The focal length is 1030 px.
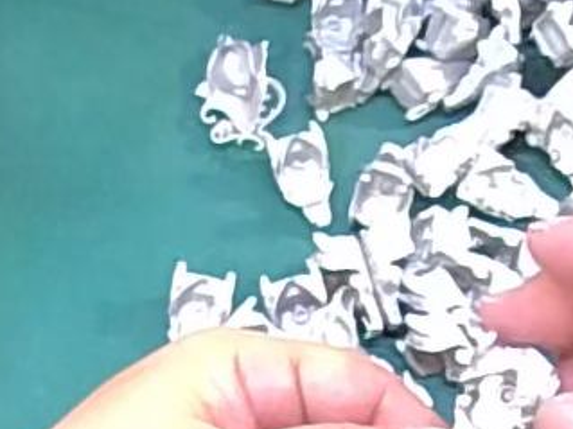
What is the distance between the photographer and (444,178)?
12.72 inches

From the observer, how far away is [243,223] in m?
0.328

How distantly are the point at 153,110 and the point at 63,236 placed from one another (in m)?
0.056

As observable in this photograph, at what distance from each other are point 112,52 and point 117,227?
0.074 m

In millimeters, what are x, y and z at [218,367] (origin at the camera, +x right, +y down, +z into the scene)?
(-15, 33, 224)

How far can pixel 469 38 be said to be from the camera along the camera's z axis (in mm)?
347

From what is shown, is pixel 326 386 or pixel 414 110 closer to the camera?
pixel 326 386

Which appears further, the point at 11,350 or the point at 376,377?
the point at 11,350

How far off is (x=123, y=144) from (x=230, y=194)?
42mm

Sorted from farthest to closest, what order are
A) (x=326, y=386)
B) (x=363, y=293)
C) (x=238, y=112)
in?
(x=238, y=112)
(x=363, y=293)
(x=326, y=386)

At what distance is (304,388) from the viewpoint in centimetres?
23.0

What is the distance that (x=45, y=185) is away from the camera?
0.336m

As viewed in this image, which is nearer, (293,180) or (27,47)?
(293,180)

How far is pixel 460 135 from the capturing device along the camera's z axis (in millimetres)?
332

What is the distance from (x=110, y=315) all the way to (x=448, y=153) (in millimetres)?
117

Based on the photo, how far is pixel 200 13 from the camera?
1.237 ft

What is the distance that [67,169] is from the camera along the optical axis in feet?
1.113

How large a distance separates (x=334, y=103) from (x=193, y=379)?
0.152 metres

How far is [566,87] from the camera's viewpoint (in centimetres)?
33.7

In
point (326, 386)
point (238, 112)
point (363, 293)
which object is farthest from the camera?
point (238, 112)

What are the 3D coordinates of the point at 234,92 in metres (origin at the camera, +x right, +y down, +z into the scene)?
(-0.018, -0.042, 0.354)

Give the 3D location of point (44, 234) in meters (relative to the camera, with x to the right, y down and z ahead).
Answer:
(-0.078, 0.006, 0.328)

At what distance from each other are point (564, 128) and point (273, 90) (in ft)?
0.311
